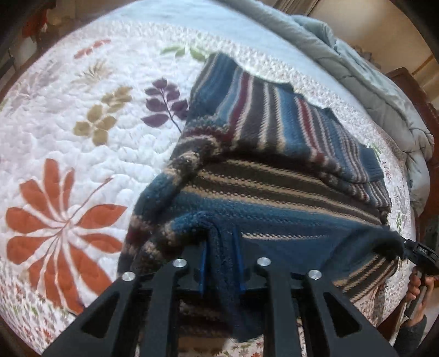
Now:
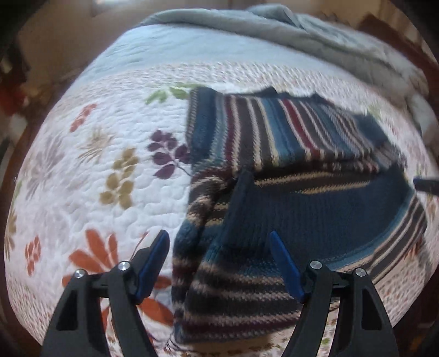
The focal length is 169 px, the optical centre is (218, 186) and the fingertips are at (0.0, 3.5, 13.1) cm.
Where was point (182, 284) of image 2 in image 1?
[133, 254]
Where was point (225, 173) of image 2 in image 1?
[224, 137]
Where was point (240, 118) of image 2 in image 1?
[253, 96]
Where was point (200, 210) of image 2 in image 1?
[183, 167]
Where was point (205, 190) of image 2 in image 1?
[195, 147]
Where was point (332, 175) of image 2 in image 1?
[326, 187]
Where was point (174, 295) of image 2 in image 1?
[120, 265]
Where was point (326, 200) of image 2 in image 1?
[315, 209]
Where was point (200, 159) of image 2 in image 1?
[201, 115]
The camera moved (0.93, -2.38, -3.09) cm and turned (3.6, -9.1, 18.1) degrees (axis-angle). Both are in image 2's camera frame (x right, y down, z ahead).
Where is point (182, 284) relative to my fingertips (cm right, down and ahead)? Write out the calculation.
In image 1: (133, 254)
Lens distortion: too large to triangulate
Estimated depth ~ 13.8 cm
Right of the camera ~ -3.4 cm
Down from the camera ~ 9.3 cm
From the fingertips = (right, down, depth) - fingertips = (-3.4, 9.3, 13.8) - (0.0, 3.5, 13.1) = (-3.4, 5.8, 0.7) cm
Between the fingers? no
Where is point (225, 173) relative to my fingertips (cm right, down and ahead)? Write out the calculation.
In image 1: (224, 137)
Lens distortion: small
With the camera's turn undone = (224, 137) rotated by (-3.6, 9.1, -18.1) degrees = (237, 144)
Shift in y = 144 - 173 = -29 px
Pixels from centre = 144 - 186 = -42 px
Depth = (focal length * move down - pixels from centre * move ahead) / shift = (169 * (-2.38) - (-42) * (-3.09)) / (-29) = (-402.22 - 129.78) / (-29) = -532 / (-29) = 18.3 cm
Right of the camera = (x - centre x) * depth / focal length = (225 - 218) * 18.3 / 169 = 0.8 cm
Down from the camera = (y - centre y) * depth / focal length = (173 - 186) * 18.3 / 169 = -1.4 cm
From the fingertips = (right, down, depth) - fingertips = (0.8, -1.4, 18.3) - (0.0, 3.5, 13.1) = (0.8, -4.9, 5.2) cm
Between the fingers? no
